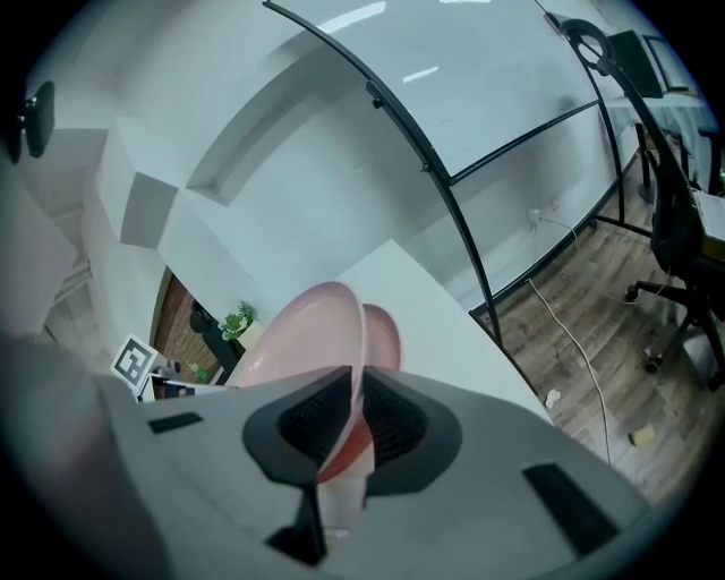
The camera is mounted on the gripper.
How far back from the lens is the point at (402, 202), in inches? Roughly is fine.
I'd estimate 26 in.
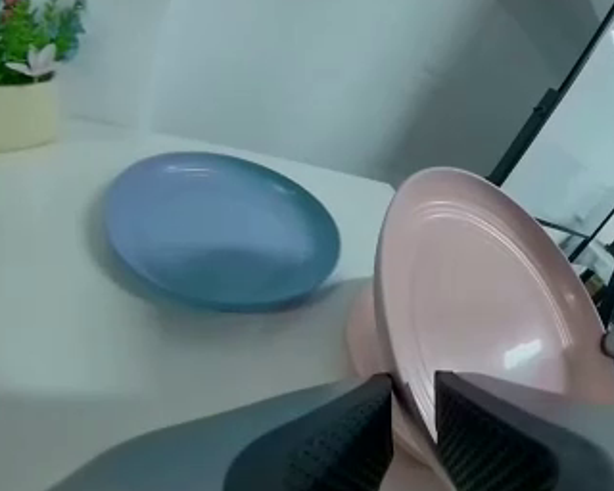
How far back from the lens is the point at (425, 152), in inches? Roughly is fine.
I'd estimate 32 in.
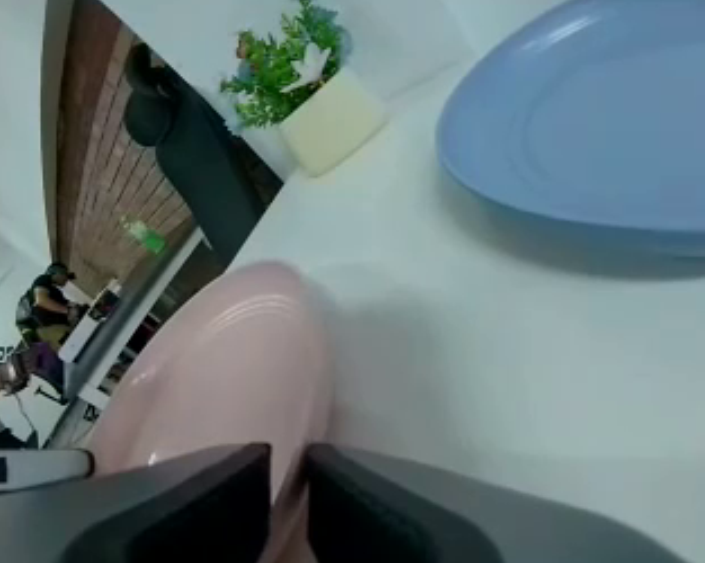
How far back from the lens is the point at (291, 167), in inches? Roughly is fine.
I'd estimate 23 in.
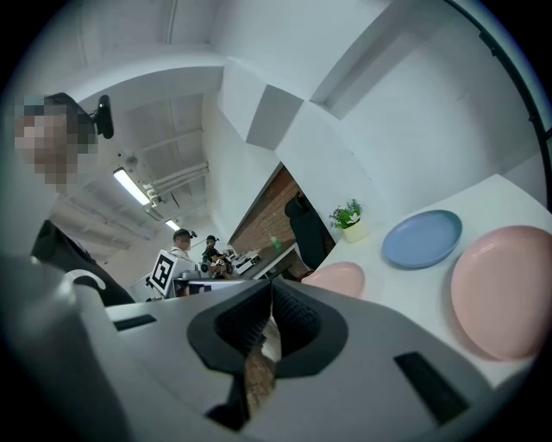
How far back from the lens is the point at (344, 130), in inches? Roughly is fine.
I'd estimate 23 in.
